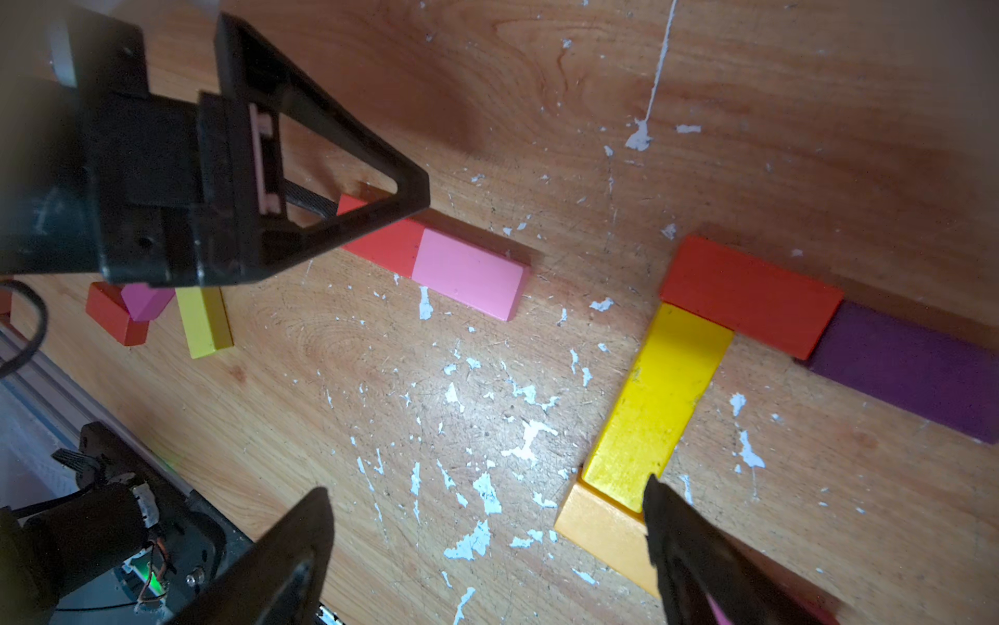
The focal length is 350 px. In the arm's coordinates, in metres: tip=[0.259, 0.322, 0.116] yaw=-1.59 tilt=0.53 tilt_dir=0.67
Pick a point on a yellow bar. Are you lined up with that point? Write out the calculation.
Yellow bar: at (658, 400)
Spot straight below the gripper: (557, 395)
Offset right in the picture: about 0.049 m
Offset up in the picture: about 0.008 m
Picture right, in the arm's axes = (cos(yaw), sin(yaw)) = (cos(-1.59), sin(-1.59)) = (-0.019, -1.000)
Picture up, in the arm's axes = (-sin(yaw), cos(yaw)) = (1.000, -0.019)
Move = offset right * picture right + offset up * picture up = 0.049 * (-0.019, -1.000) + 0.008 * (1.000, -0.019) = (0.007, -0.049) m
New position = tip + move = (0.259, 0.322) + (0.007, -0.049) = (0.266, 0.273) m
Length of the move = sqrt(0.007^2 + (-0.049)^2) = 0.049 m
Lined up (within 0.02 m)? 0.049 >= 0.02, so no
